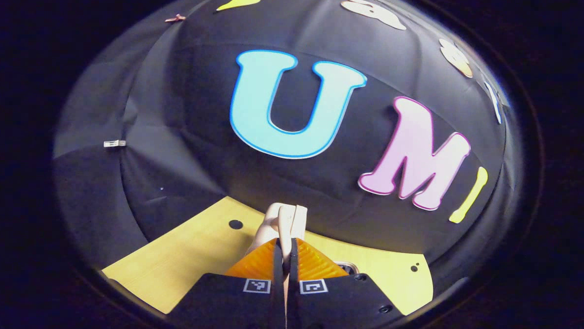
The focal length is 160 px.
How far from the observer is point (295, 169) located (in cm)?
40.3

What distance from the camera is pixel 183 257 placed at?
0.991 ft

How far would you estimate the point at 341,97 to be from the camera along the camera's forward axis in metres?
0.31

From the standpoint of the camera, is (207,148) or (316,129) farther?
(207,148)

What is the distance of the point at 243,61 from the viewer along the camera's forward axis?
323 mm

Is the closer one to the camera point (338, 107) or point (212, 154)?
point (338, 107)

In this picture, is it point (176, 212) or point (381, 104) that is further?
point (176, 212)

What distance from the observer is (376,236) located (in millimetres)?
452

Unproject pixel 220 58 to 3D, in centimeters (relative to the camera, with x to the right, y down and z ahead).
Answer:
(-21.2, -37.2, 33.8)

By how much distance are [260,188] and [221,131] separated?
23.1 centimetres

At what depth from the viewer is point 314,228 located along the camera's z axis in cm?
52.0

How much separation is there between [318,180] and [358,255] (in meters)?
0.46

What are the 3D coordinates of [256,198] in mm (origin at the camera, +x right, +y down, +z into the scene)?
(-124, 134, 522)

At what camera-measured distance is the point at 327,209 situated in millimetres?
445

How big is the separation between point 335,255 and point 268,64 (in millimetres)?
749

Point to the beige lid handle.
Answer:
[283,222]

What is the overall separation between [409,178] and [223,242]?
24.14 inches

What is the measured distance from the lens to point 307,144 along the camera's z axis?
0.37 meters
